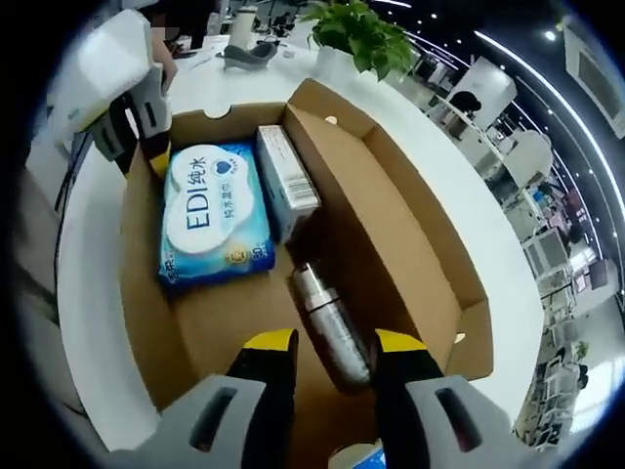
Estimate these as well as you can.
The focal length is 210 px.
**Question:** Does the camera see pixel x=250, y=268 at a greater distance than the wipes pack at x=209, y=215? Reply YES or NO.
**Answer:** YES

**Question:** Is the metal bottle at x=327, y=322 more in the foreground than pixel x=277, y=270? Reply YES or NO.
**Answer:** YES

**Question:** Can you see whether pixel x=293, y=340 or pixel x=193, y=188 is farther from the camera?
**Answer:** Between pixel x=293, y=340 and pixel x=193, y=188, the more distant from the lens is pixel x=193, y=188.

